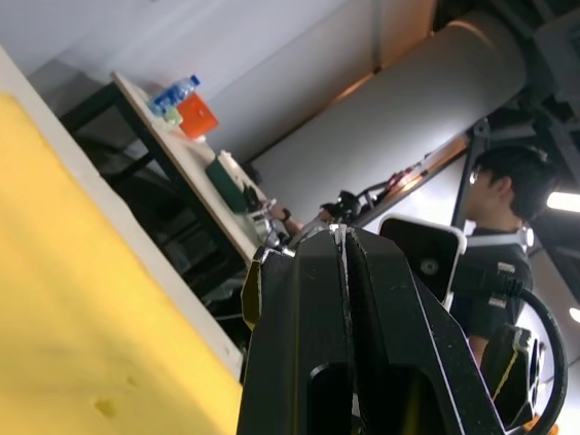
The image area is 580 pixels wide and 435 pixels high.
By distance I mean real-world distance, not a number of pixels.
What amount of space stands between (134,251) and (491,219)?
928 millimetres

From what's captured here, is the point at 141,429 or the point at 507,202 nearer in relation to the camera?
the point at 141,429

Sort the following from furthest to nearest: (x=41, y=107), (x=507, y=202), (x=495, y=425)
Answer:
(x=507, y=202) → (x=41, y=107) → (x=495, y=425)

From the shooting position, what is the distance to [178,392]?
16.54 inches

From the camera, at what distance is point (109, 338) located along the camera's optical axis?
37.4 centimetres

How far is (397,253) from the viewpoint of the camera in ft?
0.260

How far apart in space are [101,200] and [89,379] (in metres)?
0.328

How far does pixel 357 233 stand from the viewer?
92mm

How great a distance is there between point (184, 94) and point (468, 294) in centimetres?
130.3

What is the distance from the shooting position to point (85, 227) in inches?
18.85

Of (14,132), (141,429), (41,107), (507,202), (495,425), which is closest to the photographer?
(495,425)

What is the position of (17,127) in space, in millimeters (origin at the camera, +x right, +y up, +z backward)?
(-330, 110, -491)

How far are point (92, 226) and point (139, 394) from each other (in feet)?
0.744

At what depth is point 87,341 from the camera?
34.4 cm

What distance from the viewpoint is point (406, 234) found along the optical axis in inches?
8.76

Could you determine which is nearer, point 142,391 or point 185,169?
point 142,391

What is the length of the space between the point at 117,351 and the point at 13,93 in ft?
1.341

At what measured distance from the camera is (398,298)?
2.66 inches

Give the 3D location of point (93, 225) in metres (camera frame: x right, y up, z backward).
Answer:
(-0.241, -0.010, -0.498)

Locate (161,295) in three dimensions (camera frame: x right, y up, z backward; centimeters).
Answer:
(-17.1, -10.4, -54.4)

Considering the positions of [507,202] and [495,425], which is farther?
[507,202]

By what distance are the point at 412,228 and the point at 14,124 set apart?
1.620 ft

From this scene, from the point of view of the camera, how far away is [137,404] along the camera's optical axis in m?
0.347
